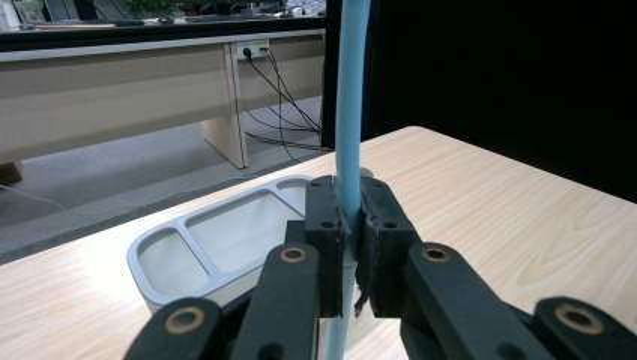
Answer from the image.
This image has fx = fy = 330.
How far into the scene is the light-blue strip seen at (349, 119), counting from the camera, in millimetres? Approx. 86 mm.
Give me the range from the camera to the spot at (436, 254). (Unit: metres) Approx. 0.073 m.
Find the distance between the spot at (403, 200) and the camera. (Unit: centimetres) Approx. 45.9 cm.
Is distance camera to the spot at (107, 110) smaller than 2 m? Yes.
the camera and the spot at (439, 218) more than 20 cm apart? Yes.
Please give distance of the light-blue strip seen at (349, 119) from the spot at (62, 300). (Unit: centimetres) Approx. 36.2 cm.
